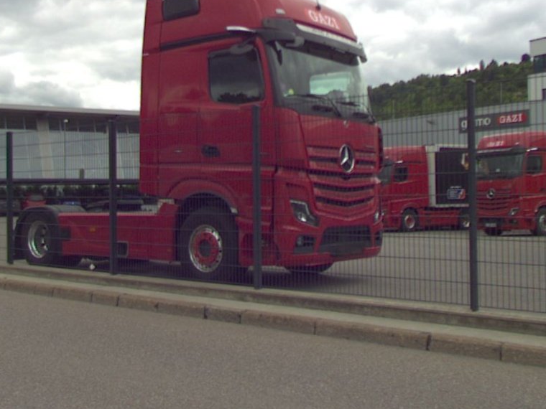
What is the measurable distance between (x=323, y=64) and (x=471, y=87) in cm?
433

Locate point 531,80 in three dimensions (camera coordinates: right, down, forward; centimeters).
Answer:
(2822, -1342, 8179)

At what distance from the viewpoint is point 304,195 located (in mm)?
8634

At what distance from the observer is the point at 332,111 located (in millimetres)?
7720

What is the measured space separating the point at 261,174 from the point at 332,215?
3.42 ft

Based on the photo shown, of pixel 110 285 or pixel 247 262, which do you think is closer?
pixel 247 262

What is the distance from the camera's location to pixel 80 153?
1008 centimetres

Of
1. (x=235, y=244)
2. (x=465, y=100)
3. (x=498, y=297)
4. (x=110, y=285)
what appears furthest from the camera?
(x=110, y=285)

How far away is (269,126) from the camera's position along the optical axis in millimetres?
8630

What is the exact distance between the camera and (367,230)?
9951 millimetres

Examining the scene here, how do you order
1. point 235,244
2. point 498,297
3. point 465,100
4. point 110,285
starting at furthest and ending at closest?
point 110,285 → point 235,244 → point 498,297 → point 465,100

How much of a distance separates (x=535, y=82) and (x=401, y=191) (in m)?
80.1

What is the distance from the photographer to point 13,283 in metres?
10.1

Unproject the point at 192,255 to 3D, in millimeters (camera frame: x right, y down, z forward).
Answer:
(-1056, 636, 9244)

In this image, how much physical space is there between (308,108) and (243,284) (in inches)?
85.6

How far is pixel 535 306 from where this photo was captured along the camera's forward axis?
7639 millimetres

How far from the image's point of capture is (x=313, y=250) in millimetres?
8680

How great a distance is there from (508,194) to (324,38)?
19516 mm

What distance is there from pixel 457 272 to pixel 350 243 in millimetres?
2822

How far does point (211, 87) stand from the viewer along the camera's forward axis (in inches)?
362

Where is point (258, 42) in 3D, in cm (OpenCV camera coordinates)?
(-19, -193, 871)

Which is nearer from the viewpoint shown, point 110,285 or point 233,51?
point 233,51
